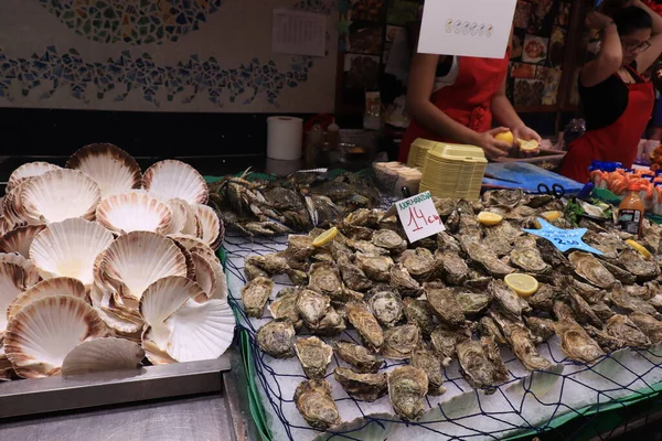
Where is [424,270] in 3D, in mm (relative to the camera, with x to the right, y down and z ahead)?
(265, 143, 1333)

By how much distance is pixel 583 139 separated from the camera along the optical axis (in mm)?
3277

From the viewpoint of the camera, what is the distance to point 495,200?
1.92m

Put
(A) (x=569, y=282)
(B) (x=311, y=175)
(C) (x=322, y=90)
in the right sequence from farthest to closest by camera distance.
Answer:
(C) (x=322, y=90)
(B) (x=311, y=175)
(A) (x=569, y=282)

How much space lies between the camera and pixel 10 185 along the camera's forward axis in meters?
1.36

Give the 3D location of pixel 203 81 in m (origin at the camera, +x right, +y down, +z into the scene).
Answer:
(-0.86, -0.94, 3.16)

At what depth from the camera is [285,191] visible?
1.78 m

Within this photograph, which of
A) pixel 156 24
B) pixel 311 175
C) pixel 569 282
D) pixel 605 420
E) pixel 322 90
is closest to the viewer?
pixel 605 420

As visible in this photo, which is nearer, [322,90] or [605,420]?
[605,420]

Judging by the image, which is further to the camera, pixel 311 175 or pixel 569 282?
pixel 311 175

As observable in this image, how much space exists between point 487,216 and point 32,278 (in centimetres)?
140

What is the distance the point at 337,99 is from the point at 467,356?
2811mm

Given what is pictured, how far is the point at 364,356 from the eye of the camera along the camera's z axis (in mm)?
1012

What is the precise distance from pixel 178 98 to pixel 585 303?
2.74m

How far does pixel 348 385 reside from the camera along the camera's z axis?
3.10 feet

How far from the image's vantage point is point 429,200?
1.54 meters

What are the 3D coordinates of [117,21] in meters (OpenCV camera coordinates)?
(-1.31, -1.22, 2.86)

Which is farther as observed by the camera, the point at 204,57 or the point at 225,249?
the point at 204,57

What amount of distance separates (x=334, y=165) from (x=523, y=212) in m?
1.45

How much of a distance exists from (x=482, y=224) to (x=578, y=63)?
4033mm

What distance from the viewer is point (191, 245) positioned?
1.16 metres

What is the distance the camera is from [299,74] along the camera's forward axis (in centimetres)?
340

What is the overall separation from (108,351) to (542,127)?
192 inches
